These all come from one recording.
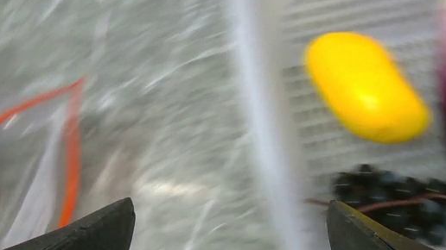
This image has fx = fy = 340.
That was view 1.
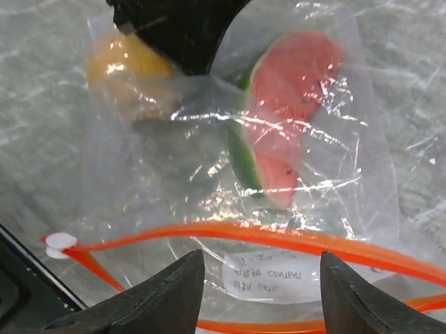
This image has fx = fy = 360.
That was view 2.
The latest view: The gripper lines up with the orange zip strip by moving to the right.
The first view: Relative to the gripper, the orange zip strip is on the left.
